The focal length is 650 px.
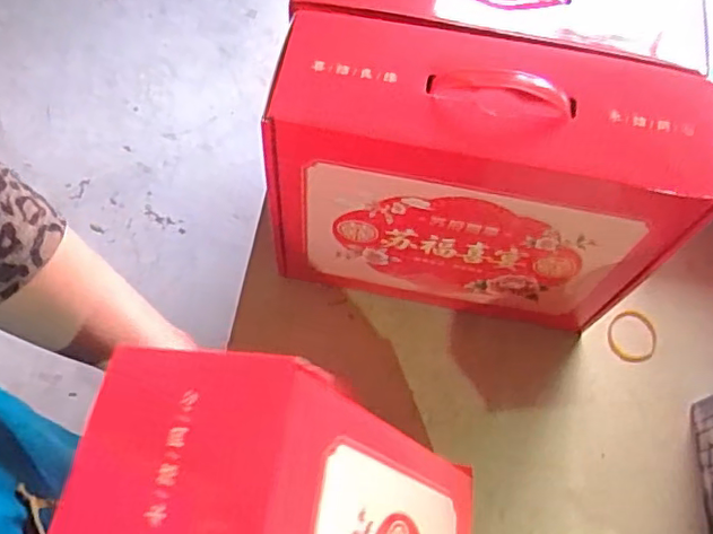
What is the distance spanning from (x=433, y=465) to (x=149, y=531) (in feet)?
0.718

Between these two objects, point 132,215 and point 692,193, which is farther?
point 132,215

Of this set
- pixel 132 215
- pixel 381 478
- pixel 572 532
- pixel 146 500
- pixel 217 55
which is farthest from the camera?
pixel 217 55

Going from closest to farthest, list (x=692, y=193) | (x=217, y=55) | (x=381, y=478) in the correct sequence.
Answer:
(x=381, y=478), (x=692, y=193), (x=217, y=55)

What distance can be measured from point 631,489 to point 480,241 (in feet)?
0.999

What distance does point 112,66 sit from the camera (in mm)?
1739

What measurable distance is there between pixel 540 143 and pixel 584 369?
1.035 ft

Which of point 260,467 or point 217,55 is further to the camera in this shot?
point 217,55

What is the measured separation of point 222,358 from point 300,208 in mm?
255

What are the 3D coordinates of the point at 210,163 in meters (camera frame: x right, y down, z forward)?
(-0.350, -0.249, 1.555)

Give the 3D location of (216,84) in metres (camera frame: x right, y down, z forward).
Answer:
(-0.360, -0.469, 1.665)

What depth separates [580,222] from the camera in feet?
1.688

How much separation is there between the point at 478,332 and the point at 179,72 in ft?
4.342

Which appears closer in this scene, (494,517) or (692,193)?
(692,193)

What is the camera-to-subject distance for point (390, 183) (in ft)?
1.688

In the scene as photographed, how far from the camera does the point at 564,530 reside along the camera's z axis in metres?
0.622

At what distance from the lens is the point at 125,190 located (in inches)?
61.18

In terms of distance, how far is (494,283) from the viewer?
24.84 inches

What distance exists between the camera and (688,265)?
2.396 ft

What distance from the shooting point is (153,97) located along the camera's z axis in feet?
5.495

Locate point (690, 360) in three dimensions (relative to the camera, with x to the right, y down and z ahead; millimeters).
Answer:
(361, 101, 706)

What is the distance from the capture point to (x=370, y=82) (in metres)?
0.489

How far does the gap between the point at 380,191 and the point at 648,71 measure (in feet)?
0.738
